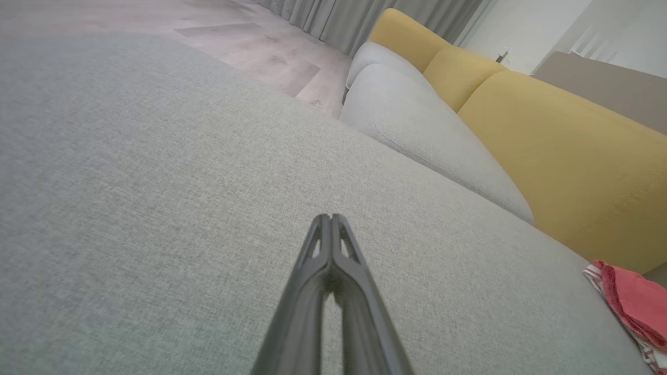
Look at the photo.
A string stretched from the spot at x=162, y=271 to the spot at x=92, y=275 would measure 3 cm.
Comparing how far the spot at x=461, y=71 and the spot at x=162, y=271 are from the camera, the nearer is the spot at x=162, y=271.
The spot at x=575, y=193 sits 72 cm from the camera.
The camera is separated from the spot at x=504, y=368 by 20 cm.
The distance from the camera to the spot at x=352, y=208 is 25 cm.
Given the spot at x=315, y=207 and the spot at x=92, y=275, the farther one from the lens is the spot at x=315, y=207.
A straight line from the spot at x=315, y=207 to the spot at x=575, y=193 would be 82 cm long.
